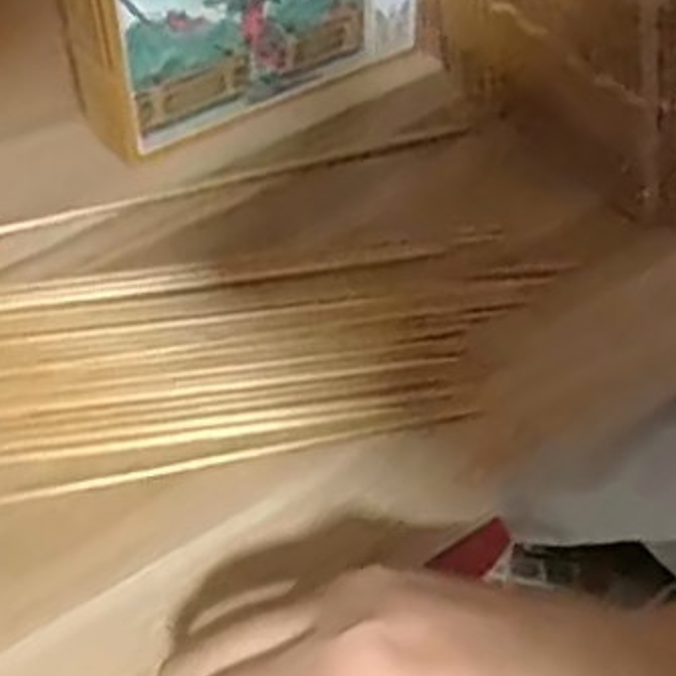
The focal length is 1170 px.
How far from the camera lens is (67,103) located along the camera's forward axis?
1.526ft

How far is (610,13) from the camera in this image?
0.402 m

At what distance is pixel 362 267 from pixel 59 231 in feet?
0.378

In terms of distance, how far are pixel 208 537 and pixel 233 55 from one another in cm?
20.2

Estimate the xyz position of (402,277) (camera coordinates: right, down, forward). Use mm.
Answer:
(23, -21, 413)

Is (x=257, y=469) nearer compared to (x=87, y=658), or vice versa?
(x=87, y=658)

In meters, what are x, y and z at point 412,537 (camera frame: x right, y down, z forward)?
(0.023, 0.060, 0.352)

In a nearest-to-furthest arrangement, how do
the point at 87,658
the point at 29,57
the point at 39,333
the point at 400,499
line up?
the point at 87,658 → the point at 400,499 → the point at 39,333 → the point at 29,57

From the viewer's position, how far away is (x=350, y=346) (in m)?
0.393

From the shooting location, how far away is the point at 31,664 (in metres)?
0.323

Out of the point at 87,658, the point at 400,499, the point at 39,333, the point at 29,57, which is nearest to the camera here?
the point at 87,658

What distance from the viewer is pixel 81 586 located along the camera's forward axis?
340 millimetres

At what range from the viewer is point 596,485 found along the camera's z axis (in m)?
0.553

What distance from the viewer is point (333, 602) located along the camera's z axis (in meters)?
0.252

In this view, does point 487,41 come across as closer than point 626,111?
No

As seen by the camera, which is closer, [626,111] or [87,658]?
[87,658]

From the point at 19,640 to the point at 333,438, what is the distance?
0.112 meters

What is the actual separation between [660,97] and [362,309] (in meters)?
0.126

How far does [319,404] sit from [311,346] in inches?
0.91

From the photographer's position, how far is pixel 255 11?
1.473 feet

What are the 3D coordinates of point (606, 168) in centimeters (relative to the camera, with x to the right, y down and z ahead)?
(10.0, -6.3, 43.6)

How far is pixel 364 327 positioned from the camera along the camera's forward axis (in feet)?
1.306

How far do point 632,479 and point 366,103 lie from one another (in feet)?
0.719
